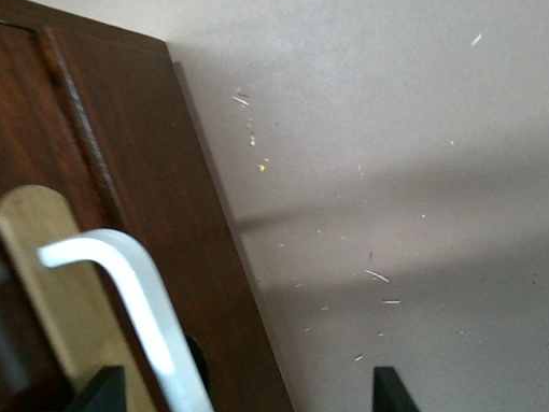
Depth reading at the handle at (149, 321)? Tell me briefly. Maybe 0.135 m.
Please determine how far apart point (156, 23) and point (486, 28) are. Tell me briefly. Looks like 0.196 m.
